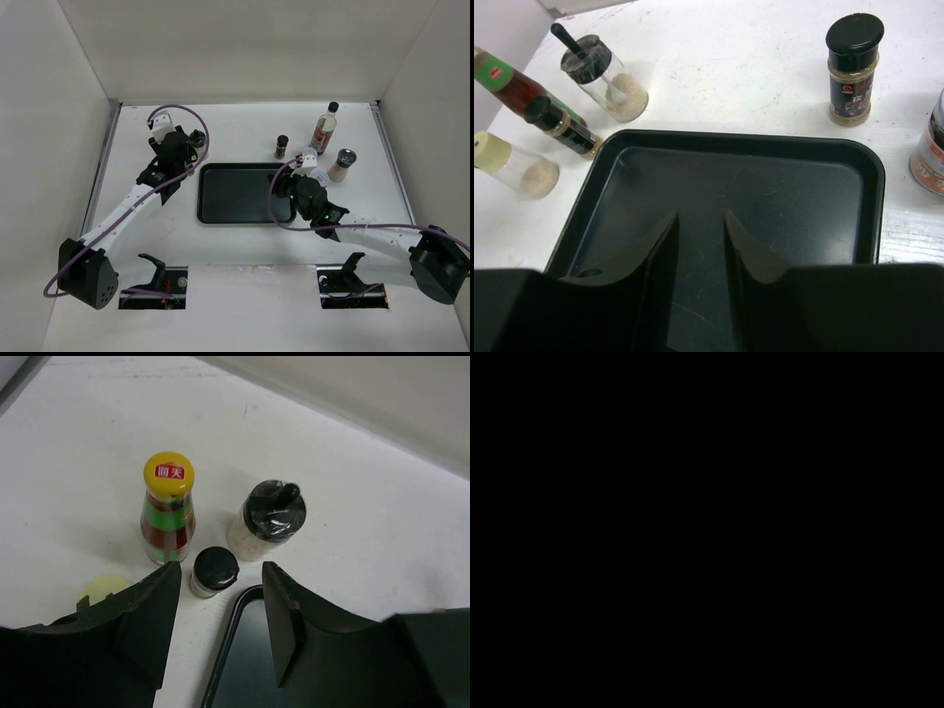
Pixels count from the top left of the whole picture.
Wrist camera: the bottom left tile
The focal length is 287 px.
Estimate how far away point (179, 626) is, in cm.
33.7
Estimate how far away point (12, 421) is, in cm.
37.3
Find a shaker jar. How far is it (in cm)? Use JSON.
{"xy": [268, 519], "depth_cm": 28.1}
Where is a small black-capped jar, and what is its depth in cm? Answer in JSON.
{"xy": [214, 570], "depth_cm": 26.0}
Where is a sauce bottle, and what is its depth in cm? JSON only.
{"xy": [168, 509], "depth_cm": 20.8}
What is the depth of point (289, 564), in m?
0.390
